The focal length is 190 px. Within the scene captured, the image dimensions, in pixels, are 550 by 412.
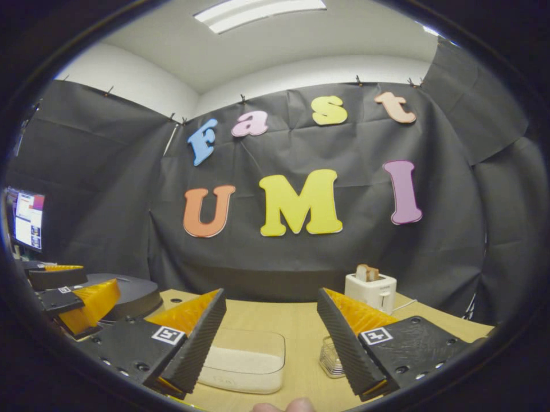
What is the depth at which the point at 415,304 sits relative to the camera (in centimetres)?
45.8

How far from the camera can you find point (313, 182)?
802mm

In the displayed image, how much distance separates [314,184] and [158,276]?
3.525 feet

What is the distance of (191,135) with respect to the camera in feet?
4.048

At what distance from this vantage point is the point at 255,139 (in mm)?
995

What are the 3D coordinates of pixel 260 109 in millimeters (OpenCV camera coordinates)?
(-89, -719, 1079)

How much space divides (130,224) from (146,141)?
69.9cm

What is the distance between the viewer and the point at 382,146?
0.731m

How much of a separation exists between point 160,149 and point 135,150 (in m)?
0.223

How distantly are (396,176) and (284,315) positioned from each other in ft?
2.554

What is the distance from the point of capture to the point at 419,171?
2.075ft

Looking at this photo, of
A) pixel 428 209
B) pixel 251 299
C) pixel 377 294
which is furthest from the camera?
pixel 251 299

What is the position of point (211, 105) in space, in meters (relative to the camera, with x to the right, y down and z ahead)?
(-0.797, -1.489, 1.999)

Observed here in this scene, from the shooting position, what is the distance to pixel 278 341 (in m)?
0.383

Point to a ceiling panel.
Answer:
(260, 12)

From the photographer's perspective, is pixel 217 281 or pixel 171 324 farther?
pixel 217 281

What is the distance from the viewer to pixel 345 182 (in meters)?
0.755

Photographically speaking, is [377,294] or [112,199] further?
[112,199]
